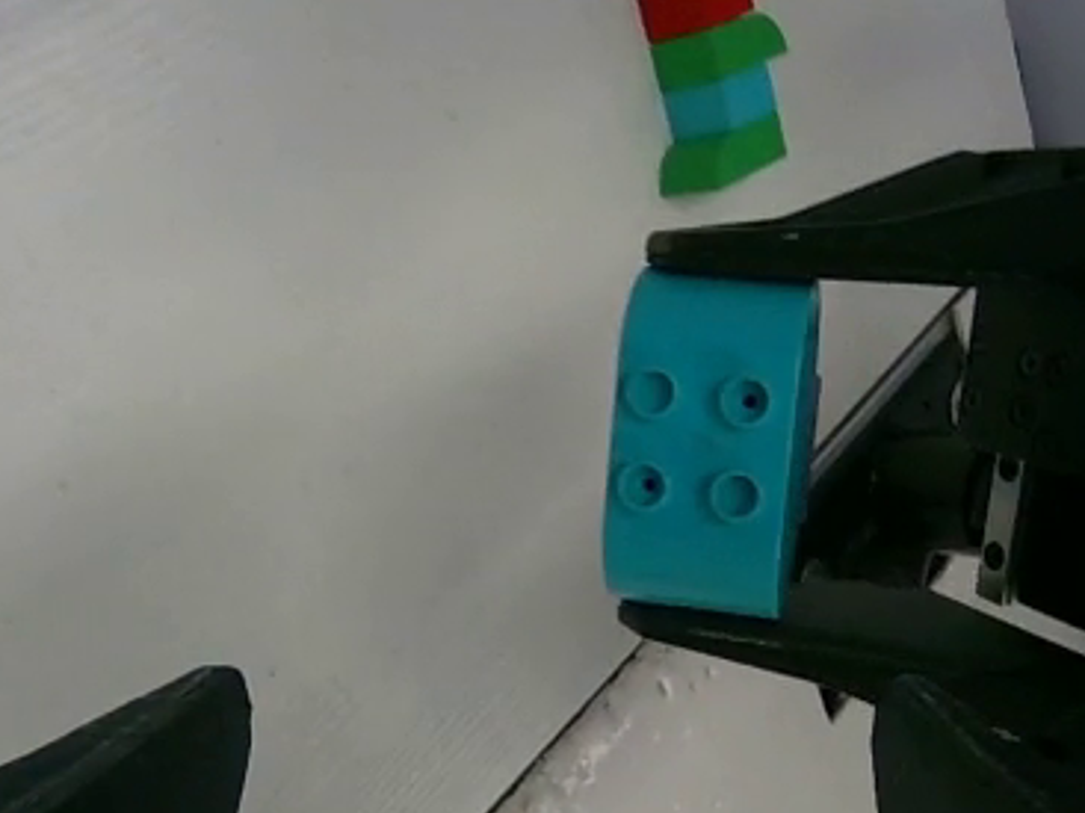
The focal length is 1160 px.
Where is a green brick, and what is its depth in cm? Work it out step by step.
Pixel: (687, 60)
Endpoints: (657, 71), (778, 32)
Span in pixels = √((778 - 657)² + (71 - 32)²) = 127 px
Actual span ≈ 5.1 cm
Distance = focal length × actual span / span in pixels = 1160 × 5.1 / 127 = 46.6 cm
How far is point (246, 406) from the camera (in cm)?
35.4
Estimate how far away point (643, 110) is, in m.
0.460
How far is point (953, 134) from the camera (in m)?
0.628
